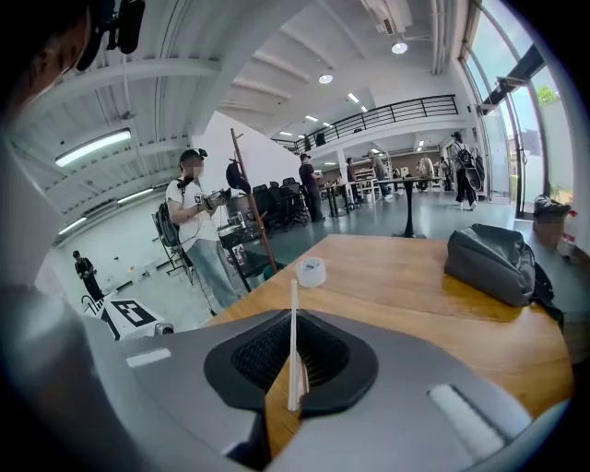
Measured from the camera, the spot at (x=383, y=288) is 0.37 metres away.
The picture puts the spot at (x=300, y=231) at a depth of 2.71 metres.
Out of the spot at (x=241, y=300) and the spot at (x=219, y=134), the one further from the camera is the spot at (x=219, y=134).
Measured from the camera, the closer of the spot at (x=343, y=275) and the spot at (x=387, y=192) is the spot at (x=343, y=275).
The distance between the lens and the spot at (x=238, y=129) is 2.81 metres.
